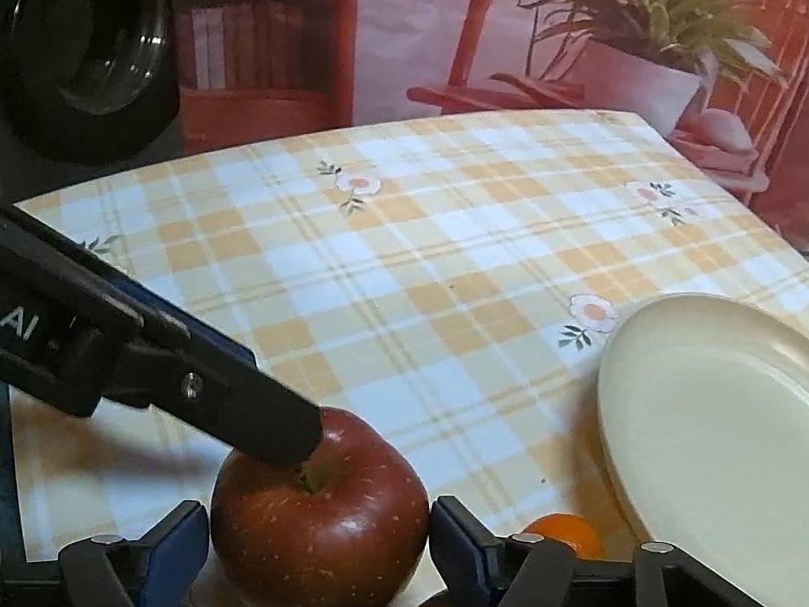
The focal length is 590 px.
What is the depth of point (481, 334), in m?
0.273
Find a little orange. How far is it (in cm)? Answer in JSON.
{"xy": [580, 528], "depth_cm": 17.0}
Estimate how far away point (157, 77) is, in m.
0.993
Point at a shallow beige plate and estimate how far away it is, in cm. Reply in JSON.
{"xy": [748, 453], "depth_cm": 21.9}
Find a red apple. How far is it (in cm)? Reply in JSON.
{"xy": [316, 546], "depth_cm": 12.2}
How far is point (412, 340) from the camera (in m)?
0.269
